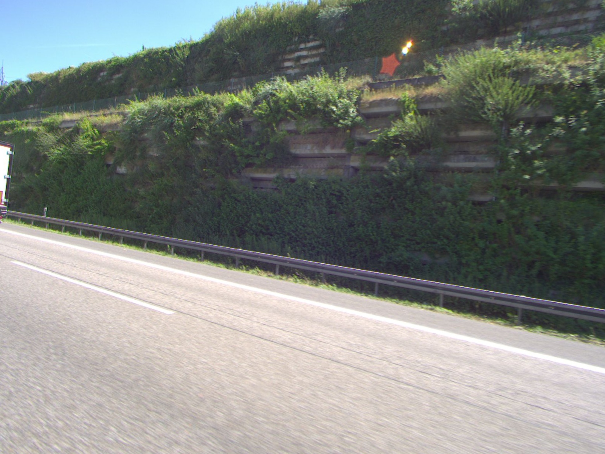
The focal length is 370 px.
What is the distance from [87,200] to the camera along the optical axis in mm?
25526

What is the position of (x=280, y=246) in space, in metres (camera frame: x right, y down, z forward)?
(-0.96, 0.81, 16.19)

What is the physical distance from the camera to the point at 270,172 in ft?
62.0

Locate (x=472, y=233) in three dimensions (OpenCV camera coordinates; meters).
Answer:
(6.08, 0.23, 13.54)

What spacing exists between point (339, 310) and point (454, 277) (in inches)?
244

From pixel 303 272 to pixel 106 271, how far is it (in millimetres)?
7750

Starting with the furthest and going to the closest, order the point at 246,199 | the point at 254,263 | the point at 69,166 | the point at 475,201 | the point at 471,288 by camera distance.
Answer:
the point at 69,166 → the point at 246,199 → the point at 254,263 → the point at 475,201 → the point at 471,288

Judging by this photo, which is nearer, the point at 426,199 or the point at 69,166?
the point at 426,199

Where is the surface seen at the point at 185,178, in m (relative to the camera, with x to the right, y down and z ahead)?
(-6.80, -2.69, 21.48)

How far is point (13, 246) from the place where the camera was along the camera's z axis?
40.2 ft

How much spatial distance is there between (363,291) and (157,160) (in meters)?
16.2

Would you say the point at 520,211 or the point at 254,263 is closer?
the point at 520,211

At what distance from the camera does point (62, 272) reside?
28.2ft

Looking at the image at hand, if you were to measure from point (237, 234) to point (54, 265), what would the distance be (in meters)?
9.56

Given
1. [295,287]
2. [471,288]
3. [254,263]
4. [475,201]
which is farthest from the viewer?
[254,263]

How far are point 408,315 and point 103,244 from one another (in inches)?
592

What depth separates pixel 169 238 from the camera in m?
16.9

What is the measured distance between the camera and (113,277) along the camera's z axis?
8.83m

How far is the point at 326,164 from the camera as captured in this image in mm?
17676

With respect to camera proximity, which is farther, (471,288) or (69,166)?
(69,166)

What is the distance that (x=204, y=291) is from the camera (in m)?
8.61

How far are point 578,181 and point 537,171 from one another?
1.36 metres

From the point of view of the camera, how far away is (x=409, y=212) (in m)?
14.8
